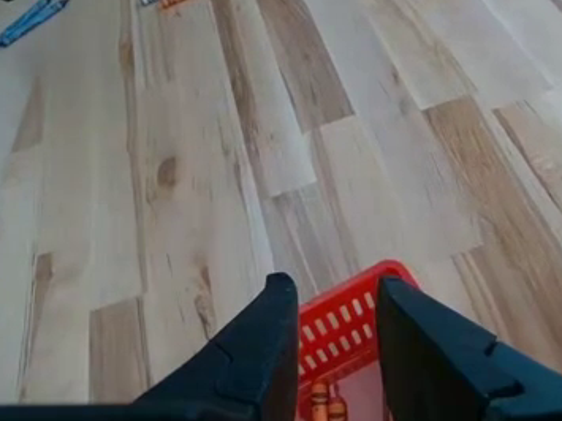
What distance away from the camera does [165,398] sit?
5.8 centimetres

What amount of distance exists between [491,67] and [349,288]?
0.230 metres

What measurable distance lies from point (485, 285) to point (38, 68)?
0.489 metres

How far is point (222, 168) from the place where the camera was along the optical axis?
393 millimetres

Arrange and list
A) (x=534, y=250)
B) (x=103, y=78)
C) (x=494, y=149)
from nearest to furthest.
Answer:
(x=534, y=250)
(x=494, y=149)
(x=103, y=78)

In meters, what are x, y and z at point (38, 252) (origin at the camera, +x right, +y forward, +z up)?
(-0.185, 0.396, -0.032)

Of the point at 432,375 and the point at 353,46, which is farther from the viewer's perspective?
the point at 353,46

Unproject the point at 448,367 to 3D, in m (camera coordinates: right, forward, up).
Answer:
(0.022, 0.067, -0.021)

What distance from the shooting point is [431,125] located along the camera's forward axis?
1.186ft

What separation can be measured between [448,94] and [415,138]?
0.047m

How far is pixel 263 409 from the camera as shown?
0.059 meters

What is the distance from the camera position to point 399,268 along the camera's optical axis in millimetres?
247

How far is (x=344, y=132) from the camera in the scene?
0.380 meters

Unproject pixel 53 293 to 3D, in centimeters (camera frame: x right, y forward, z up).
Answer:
(-16.3, 37.1, -5.9)

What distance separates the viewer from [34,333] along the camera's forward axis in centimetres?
35.6

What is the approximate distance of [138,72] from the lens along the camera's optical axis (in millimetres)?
491

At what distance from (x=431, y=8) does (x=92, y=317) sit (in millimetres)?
363

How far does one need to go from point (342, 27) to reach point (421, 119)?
0.133 meters

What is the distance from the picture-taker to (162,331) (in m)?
0.329

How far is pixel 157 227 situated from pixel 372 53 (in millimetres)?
222

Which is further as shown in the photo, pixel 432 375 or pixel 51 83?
pixel 51 83

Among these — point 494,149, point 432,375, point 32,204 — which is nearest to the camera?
point 432,375
